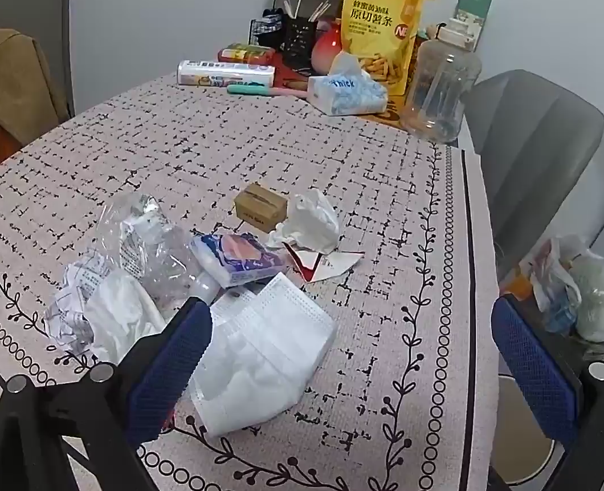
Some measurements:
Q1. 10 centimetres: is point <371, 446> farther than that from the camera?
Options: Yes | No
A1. Yes

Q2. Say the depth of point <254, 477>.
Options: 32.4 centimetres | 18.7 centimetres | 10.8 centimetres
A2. 18.7 centimetres

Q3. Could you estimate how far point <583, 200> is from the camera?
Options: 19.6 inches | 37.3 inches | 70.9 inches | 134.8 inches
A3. 37.3 inches

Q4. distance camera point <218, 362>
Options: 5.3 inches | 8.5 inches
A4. 8.5 inches

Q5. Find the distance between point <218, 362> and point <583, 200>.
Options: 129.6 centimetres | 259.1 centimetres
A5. 129.6 centimetres

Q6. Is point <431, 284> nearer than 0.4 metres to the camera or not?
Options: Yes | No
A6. Yes

